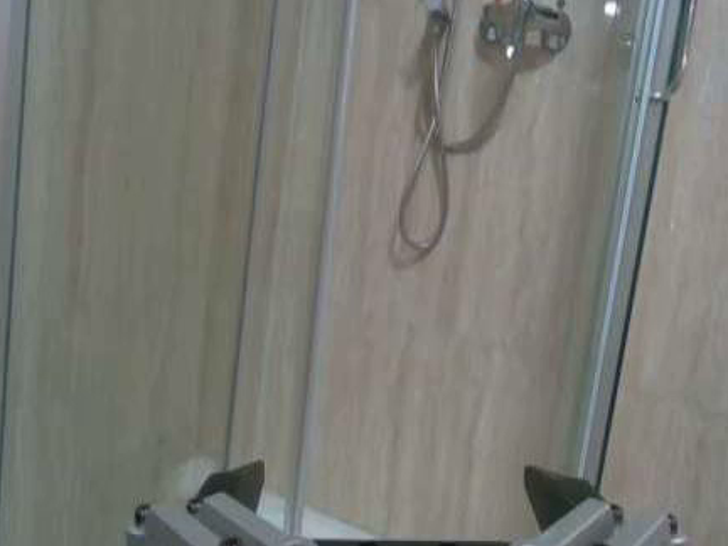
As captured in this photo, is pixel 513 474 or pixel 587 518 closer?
pixel 587 518

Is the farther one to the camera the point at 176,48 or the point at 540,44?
the point at 540,44

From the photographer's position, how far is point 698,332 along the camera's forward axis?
114.0 centimetres

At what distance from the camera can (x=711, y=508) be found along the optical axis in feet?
3.70

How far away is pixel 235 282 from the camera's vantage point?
1.21m

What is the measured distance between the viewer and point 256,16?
1183 millimetres

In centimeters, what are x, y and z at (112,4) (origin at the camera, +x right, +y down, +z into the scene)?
(-38.3, -30.6, 84.6)

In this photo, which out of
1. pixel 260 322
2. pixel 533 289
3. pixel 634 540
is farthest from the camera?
pixel 260 322

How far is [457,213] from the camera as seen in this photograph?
1.26 m

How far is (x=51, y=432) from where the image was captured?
2.679 ft

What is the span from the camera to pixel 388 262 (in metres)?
1.30

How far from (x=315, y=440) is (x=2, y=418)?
71.7 centimetres

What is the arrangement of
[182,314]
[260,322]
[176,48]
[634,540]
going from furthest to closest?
[260,322] > [182,314] > [176,48] > [634,540]

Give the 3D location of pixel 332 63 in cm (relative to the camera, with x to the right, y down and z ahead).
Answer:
(-7.3, -37.1, 131.1)

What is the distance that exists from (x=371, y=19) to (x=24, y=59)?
2.583 feet

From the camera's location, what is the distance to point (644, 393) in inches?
45.77

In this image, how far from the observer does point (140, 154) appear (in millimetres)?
939

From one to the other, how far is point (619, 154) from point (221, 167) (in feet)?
2.43

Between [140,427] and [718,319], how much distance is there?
1166 millimetres

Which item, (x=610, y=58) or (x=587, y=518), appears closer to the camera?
(x=587, y=518)

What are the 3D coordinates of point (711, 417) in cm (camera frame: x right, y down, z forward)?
(72.9, 22.7, 113.0)

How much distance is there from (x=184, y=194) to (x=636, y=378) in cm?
96.7

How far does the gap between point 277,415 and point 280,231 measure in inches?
13.50
